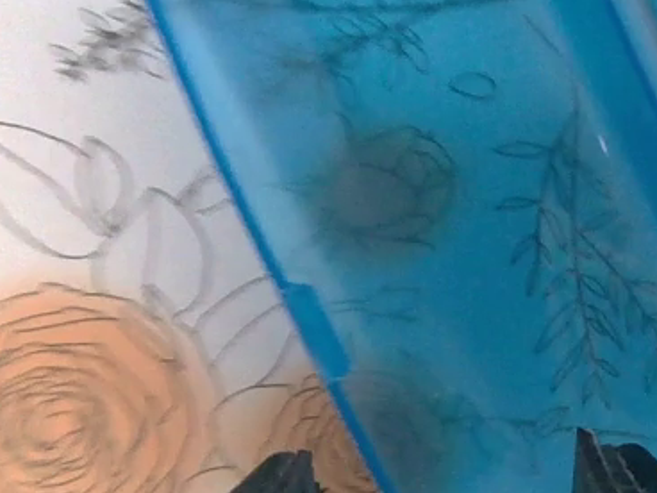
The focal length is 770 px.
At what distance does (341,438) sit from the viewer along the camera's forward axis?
115mm

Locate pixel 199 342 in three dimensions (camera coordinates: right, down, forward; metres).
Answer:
(-0.018, 0.014, 0.115)

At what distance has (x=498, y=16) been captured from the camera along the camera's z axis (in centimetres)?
11.4

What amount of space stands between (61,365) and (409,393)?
49 millimetres

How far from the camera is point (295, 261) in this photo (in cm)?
11.5

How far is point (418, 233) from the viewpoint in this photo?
11.5 centimetres

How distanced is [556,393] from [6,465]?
0.261ft

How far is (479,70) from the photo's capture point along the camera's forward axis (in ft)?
0.375

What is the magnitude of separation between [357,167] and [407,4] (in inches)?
1.01

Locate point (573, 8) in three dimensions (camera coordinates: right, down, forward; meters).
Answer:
(0.038, -0.037, 0.114)

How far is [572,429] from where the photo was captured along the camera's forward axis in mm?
116

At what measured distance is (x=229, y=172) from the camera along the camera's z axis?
0.114 metres

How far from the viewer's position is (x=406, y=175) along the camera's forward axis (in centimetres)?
11.5

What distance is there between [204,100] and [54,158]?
2.2 cm

